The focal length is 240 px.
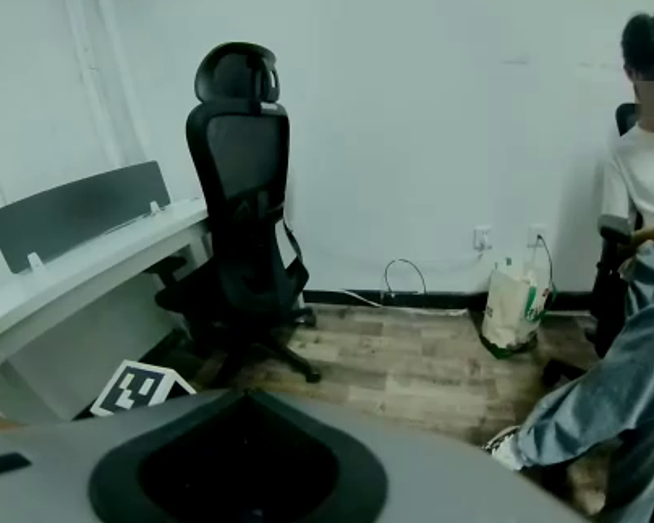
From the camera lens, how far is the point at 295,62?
2.929 ft

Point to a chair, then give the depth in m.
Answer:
(242, 187), 0.671 m

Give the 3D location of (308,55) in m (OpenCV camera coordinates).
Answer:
(-0.023, -0.853, 0.876)

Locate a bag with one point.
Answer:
(513, 300)

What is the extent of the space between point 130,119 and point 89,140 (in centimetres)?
25.4

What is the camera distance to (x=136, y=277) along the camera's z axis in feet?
3.179

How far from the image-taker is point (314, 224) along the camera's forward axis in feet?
3.996

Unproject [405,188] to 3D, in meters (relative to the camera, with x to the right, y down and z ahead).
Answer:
(0.341, -0.306, 1.066)

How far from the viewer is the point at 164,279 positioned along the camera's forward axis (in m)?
0.690

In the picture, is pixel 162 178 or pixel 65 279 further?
pixel 162 178

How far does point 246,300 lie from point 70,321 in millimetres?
798

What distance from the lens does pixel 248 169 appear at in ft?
2.227

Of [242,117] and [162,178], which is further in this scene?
[162,178]

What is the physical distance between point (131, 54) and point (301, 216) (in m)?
1.294

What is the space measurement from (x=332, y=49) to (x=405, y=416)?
54.72 inches

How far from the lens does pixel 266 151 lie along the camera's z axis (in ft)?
2.480

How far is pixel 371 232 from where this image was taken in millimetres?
1186

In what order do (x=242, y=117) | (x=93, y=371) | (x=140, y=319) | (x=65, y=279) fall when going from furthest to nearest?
(x=140, y=319), (x=93, y=371), (x=242, y=117), (x=65, y=279)

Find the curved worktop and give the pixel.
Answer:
[46,290]

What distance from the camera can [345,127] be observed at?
3.277 feet
